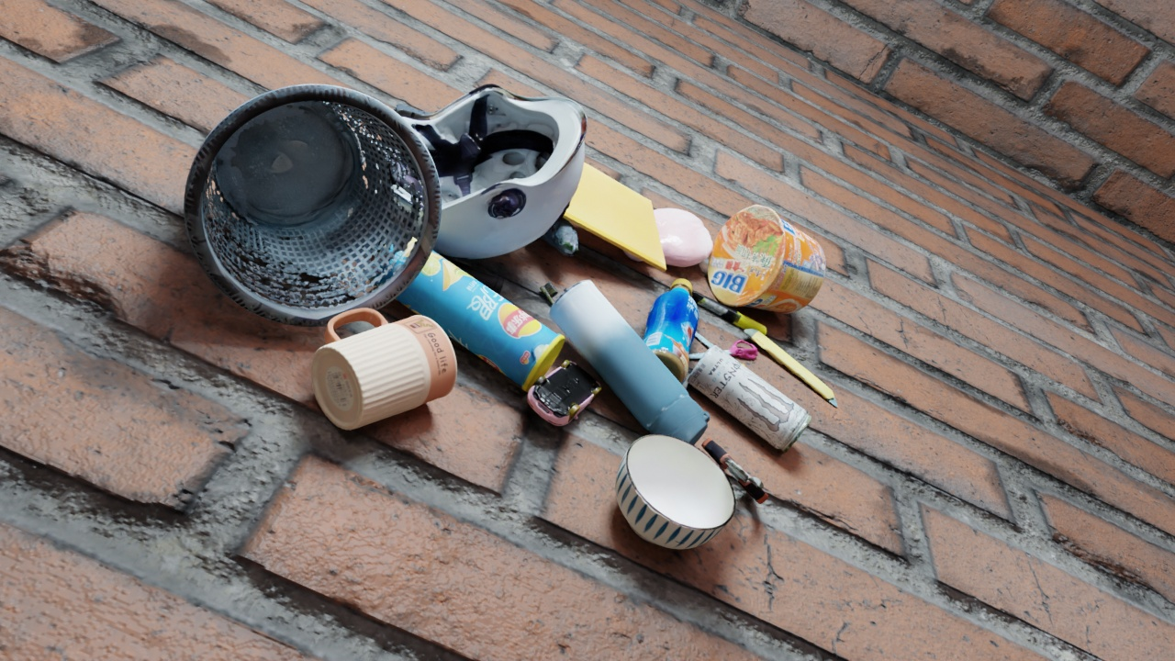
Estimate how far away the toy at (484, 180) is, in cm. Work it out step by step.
Edges: (398, 113), (585, 114)
Actual span parallel to the image plane ≈ 25.7 cm
Span in the image = √((585 - 398)² + (114 - 113)²) = 187 px
Focal length ≈ 840 px
Distance from the camera = focal length · actual span / span in the image = 840 · 25.7 / 187 = 115.4 cm
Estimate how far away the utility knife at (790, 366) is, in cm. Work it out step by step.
Edges: (744, 329), (837, 403)
Actual span parallel to the image plane ≈ 16.5 cm
Span in the image = √((837 - 744)² + (403 - 329)²) = 119 px
Distance from the camera = focal length · actual span / span in the image = 840 · 16.5 / 119 = 116.5 cm
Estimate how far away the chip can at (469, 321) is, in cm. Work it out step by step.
Edges: (417, 273), (551, 367)
Actual span parallel to the image plane ≈ 17.5 cm
Span in the image = √((551 - 417)² + (367 - 273)²) = 164 px
Distance from the camera = focal length · actual span / span in the image = 840 · 17.5 / 164 = 89.6 cm
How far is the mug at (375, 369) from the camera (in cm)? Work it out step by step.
Edges: (311, 368), (456, 368)
Actual span parallel to the image plane ≈ 13.4 cm
Span in the image = 456 - 311 = 145 px
Distance from the camera = focal length · actual span / span in the image = 840 · 13.4 / 145 = 77.6 cm
